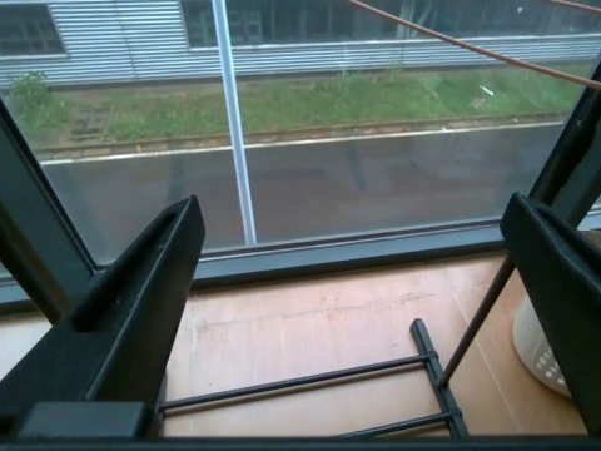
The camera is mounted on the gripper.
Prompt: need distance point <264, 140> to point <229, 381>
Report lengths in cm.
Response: 64

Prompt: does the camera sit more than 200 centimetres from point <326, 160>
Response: no

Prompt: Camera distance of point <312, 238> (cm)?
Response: 133

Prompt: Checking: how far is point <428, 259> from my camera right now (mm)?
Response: 1323

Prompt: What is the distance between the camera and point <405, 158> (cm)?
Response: 117

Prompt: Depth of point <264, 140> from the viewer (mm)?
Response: 1077

